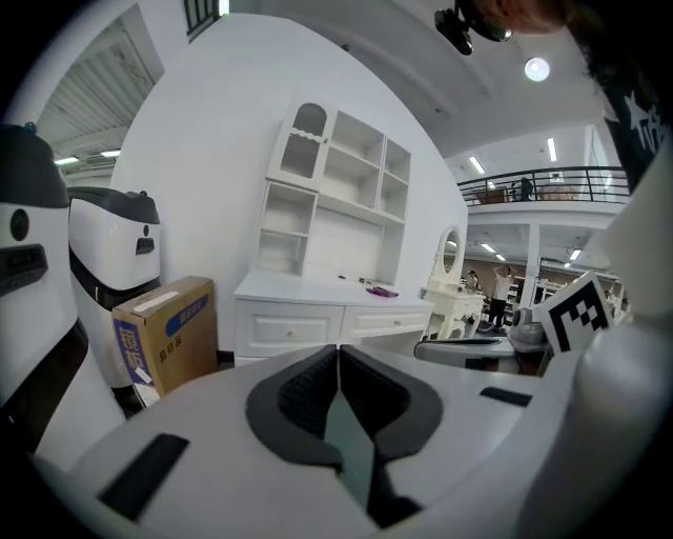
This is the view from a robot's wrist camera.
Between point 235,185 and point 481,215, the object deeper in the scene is point 481,215.
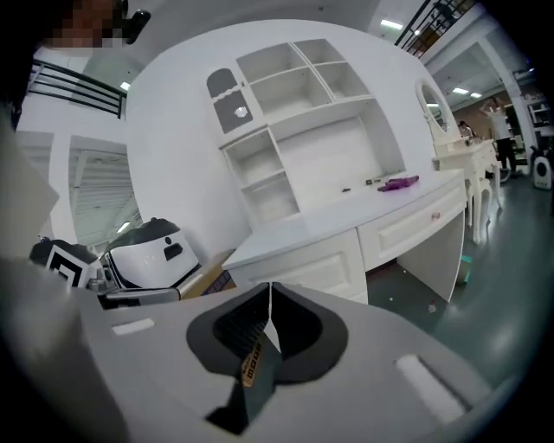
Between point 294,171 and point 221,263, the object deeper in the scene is point 294,171.
